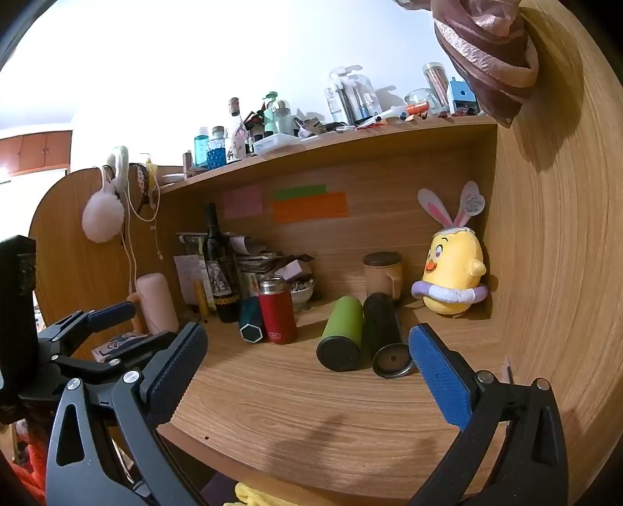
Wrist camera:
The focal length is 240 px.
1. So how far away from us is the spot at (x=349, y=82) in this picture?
The range from the camera to the spot at (x=349, y=82) is 17.8 in.
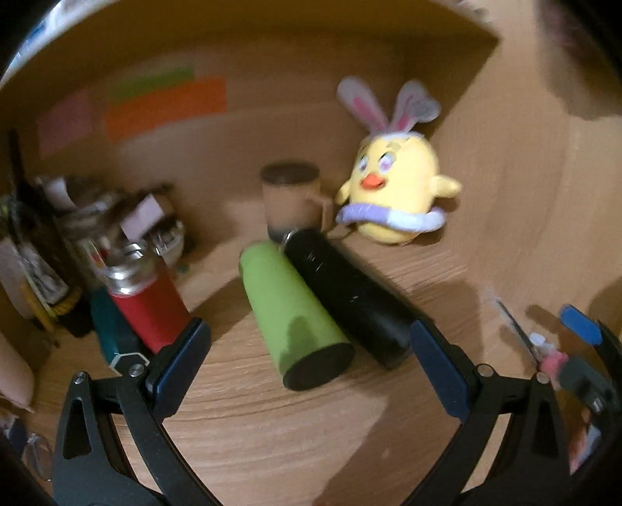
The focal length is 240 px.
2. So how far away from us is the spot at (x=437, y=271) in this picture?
The range from the camera to the spot at (x=437, y=271) is 12.7 in.
